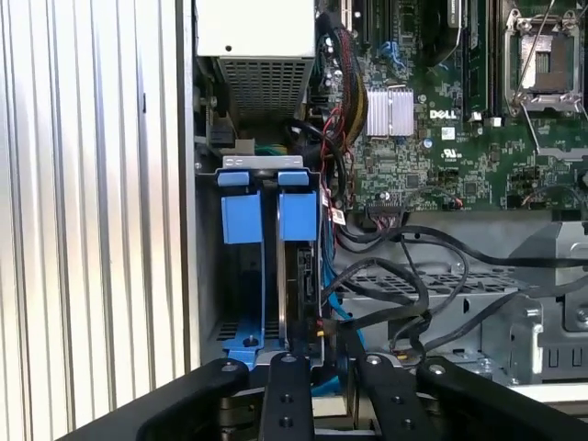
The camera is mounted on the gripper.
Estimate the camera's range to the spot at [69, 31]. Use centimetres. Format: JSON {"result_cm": 33}
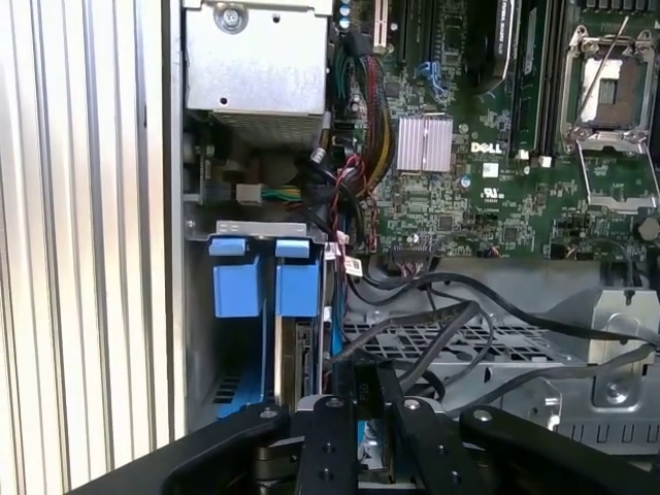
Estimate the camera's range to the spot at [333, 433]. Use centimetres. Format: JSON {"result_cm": 9}
